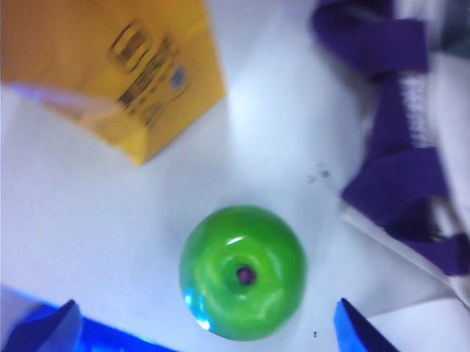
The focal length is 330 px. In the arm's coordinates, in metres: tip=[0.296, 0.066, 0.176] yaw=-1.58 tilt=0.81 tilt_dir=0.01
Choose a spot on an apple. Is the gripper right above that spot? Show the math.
Apple: at (244, 273)
Going straight down, the gripper lands at: (227, 284)
Error right in the image ≈ 0.009 m
Error up in the image ≈ 0.006 m
Image right, in the arm's axes = (cos(yaw), sin(yaw)) = (cos(-1.58), sin(-1.58)) = (-0.009, -1.000)
Image up, in the arm's axes = (-sin(yaw), cos(yaw)) = (1.000, -0.009)
Move = error right · image right + error up · image up = 0.009 · (-0.009, -1.000) + 0.006 · (1.000, -0.009) = (0.006, -0.009) m
Target = tip + move = (0.296, 0.066) + (0.006, -0.009) = (0.302, 0.057) m
Distance to move = √(0.006² + (-0.009)²) = 0.011 m
Lined up (within 0.02 m)? 0.011 < 0.02, so yes
